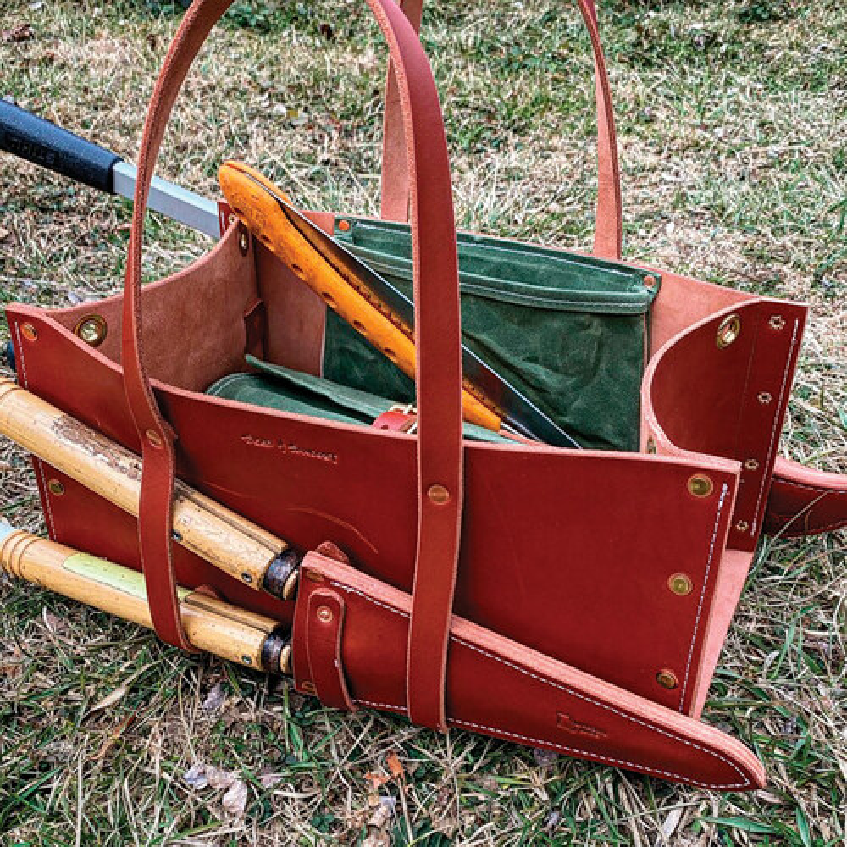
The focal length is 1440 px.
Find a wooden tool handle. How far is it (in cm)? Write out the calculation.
Pixel: (327, 278)
Edges: (219, 170), (497, 431)
Span in pixels = sqrt((497 - 219)^2 + (431 - 170)^2) = 381 px
Physical span: about 27.8 cm
Distance = focal length * physical span / span in pixels = 1440 * 27.8 / 381 = 105.1 cm
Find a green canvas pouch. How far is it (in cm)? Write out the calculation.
Pixel: (520, 329)
Edges: (337, 238), (642, 359)
Span in pixels = sqrt((642 - 337)^2 + (359 - 238)^2) = 328 px
Physical span: about 24.4 cm
Distance = focal length * physical span / span in pixels = 1440 * 24.4 / 328 = 107.1 cm
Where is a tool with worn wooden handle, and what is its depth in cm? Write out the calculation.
Pixel: (375, 304)
Edges: (219, 175), (578, 446)
Span in pixels = sqrt((578 - 219)^2 + (446 - 175)^2) = 450 px
Physical span: about 32.9 cm
Distance = focal length * physical span / span in pixels = 1440 * 32.9 / 450 = 105.3 cm
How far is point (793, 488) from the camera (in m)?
1.065
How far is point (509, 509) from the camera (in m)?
0.867
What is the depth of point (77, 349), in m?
0.945
